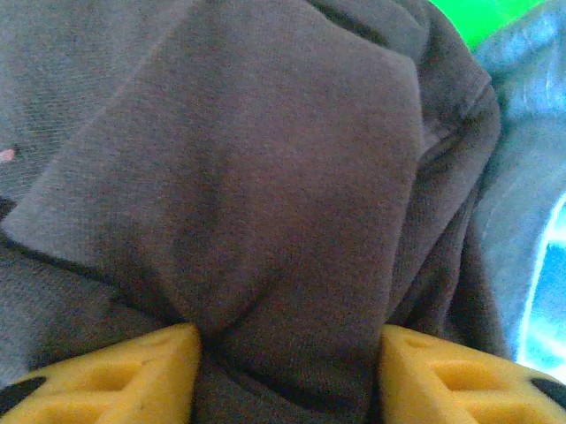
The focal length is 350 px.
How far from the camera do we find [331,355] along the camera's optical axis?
7.9 cm

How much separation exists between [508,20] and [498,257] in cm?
8.8

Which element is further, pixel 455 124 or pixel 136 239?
pixel 455 124

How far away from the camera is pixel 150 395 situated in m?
0.061

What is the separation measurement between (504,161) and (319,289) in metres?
0.069

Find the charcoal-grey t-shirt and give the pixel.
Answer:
[265,176]

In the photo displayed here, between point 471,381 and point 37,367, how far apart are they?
3.50 inches

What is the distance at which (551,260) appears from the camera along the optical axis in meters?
0.085

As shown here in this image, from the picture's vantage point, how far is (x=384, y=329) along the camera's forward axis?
8.7 centimetres

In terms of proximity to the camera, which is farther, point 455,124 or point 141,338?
point 455,124

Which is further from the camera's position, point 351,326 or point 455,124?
point 455,124

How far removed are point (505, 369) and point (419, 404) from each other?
0.061 ft

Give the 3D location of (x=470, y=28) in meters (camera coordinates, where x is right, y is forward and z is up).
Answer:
(0.070, 0.128, 0.069)

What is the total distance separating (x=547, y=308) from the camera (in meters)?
0.083

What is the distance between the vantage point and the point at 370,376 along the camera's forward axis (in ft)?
0.270

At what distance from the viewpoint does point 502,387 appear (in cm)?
6.3

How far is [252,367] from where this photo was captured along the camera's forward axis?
8.0cm

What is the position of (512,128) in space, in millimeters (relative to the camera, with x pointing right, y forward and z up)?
(70, 104, 26)
